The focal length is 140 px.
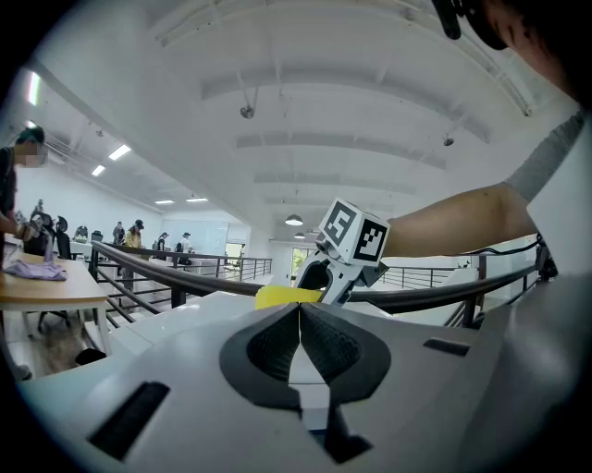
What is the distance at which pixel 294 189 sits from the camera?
4.854m

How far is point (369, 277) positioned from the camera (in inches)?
8.30

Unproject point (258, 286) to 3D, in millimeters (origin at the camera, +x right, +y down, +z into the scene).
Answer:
(-143, 190, 493)

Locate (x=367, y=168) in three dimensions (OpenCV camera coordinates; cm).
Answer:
(200.1, -191.4, 349.7)

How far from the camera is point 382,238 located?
175 mm

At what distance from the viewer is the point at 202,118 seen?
1.782 metres

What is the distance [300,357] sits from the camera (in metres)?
0.141

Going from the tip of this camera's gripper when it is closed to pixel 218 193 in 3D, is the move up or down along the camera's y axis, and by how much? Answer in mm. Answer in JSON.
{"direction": "up", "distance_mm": 996}

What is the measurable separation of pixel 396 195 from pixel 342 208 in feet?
19.065

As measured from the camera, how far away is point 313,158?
3408mm

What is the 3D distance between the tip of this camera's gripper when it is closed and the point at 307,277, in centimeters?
16.1

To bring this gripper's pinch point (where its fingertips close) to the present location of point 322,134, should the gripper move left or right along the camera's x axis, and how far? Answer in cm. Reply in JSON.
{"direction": "right", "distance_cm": 54.2}

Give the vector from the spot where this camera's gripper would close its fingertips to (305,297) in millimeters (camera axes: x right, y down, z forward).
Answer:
(6, 43, 98)

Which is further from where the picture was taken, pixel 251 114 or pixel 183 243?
pixel 183 243

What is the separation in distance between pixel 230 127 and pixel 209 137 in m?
0.547

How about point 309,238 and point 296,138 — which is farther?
point 309,238

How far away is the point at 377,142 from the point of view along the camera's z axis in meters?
2.569

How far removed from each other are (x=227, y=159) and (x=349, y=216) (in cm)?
368.7

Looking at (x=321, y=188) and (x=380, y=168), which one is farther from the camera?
(x=321, y=188)

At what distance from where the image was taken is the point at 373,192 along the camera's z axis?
455.7 centimetres

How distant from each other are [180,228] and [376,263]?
6712mm

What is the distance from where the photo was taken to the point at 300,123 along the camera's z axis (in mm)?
2380

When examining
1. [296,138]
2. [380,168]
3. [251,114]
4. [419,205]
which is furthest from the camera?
[419,205]

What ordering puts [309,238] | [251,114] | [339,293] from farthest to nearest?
[309,238] > [251,114] > [339,293]

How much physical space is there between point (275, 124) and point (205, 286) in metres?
3.181

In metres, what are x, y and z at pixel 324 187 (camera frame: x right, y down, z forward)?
(0.932, -1.650, 4.612)

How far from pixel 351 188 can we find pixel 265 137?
10.405ft
